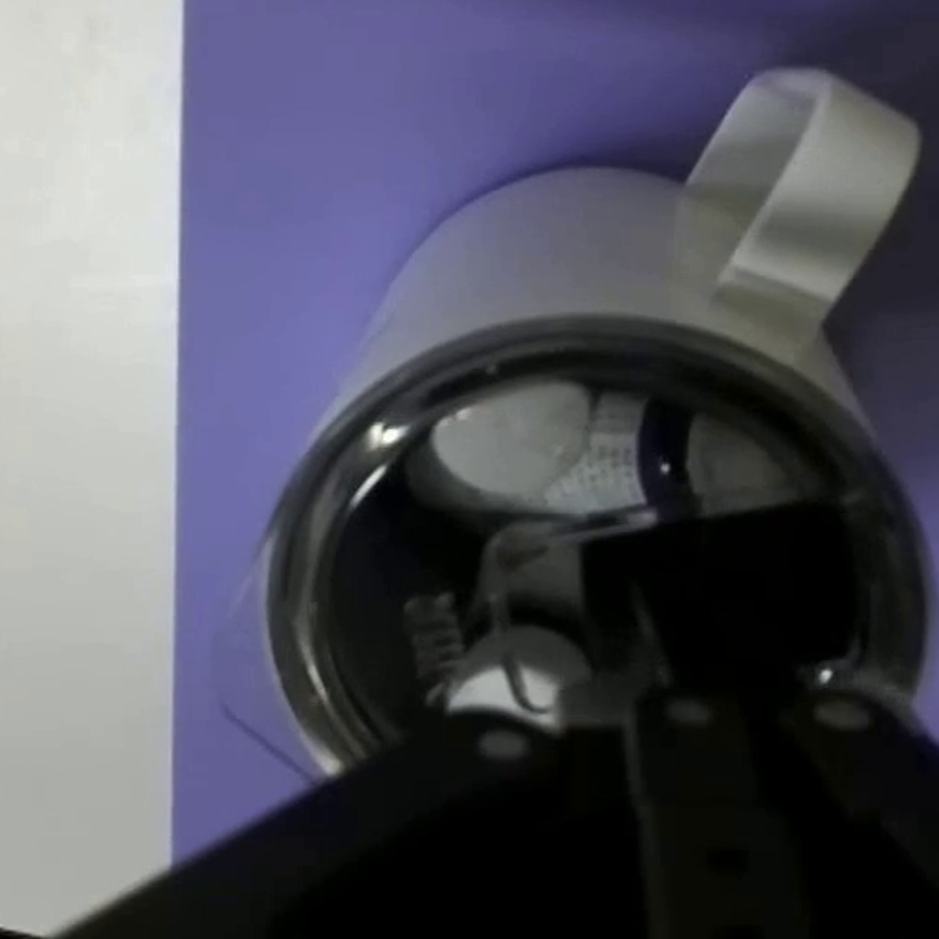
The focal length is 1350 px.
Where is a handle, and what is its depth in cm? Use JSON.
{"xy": [804, 171], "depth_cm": 16.0}
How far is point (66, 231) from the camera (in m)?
0.262
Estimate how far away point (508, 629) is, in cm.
18.3
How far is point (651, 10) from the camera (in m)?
0.233
